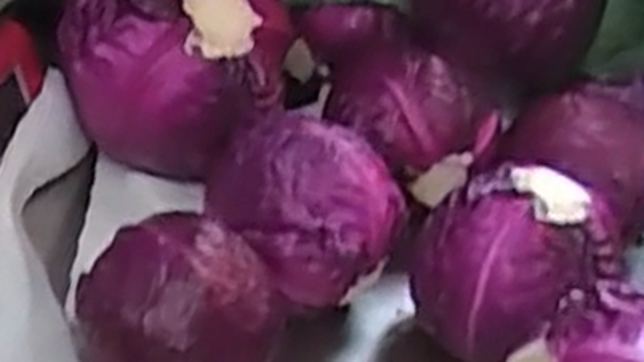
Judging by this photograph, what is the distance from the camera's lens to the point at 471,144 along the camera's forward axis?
682mm

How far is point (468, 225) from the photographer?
1.971 feet

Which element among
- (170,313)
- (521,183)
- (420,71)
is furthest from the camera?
(420,71)

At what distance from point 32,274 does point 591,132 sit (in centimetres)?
31.2

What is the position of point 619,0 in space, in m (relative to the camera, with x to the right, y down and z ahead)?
(0.166, -0.101, 0.676)

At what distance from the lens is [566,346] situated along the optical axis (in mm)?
503

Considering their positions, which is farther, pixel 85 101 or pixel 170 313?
pixel 85 101

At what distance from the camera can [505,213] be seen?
0.59 meters

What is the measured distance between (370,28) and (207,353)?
282 mm

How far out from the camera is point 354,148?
2.008 ft

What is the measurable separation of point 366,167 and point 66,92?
209 mm

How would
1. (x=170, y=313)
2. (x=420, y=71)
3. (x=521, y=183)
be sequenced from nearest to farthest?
(x=170, y=313) → (x=521, y=183) → (x=420, y=71)

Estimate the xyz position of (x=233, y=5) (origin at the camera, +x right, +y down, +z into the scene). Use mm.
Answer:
(-49, -97, 655)

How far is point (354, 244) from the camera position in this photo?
0.61m

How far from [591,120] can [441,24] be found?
11.3 cm

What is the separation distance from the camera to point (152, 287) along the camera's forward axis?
544mm

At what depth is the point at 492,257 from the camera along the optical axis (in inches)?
23.34

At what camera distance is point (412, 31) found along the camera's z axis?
2.455 ft

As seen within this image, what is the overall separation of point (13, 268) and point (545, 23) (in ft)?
1.07

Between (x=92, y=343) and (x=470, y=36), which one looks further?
(x=470, y=36)

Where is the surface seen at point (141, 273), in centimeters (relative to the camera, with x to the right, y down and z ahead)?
(-8.3, 4.3, 54.7)

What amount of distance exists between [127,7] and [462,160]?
208mm

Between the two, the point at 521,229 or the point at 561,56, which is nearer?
the point at 521,229
